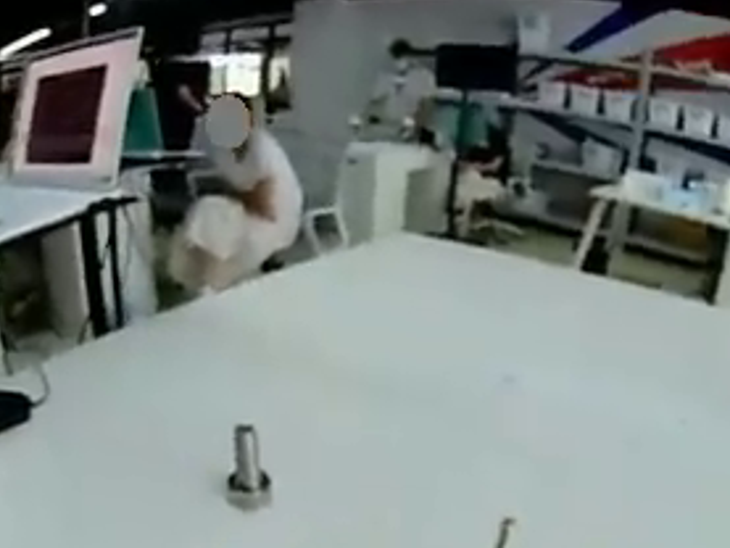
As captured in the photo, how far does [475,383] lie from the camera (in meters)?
0.63

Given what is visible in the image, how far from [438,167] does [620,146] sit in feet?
6.80

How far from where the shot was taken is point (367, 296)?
0.91 m

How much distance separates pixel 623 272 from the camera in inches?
160.56

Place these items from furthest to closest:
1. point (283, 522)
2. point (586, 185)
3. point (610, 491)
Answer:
point (586, 185) → point (610, 491) → point (283, 522)

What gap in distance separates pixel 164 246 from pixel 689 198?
2843 mm

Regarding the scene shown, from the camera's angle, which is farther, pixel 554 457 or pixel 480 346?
pixel 480 346

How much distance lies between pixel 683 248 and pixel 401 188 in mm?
2542

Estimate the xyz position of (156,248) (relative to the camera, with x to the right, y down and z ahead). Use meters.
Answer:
(-0.940, -0.132, 2.409)

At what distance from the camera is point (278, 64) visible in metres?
6.55

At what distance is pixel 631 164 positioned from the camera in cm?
491.1

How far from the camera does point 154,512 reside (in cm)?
39.3

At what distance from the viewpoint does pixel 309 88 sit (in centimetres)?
661.9

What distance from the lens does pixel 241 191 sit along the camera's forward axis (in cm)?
245.4

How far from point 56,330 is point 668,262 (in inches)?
179.64

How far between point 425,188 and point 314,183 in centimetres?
179.5

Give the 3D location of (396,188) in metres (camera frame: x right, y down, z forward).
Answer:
(0.219, -0.609, 3.926)

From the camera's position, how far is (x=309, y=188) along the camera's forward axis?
2649mm

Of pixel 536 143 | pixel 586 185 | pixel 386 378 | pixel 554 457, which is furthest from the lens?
pixel 536 143

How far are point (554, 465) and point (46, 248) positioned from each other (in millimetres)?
2387

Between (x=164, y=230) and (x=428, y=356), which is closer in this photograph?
(x=428, y=356)

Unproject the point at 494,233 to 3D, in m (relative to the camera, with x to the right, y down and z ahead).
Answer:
(1.115, -0.368, 4.769)

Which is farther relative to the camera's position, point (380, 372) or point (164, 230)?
point (164, 230)
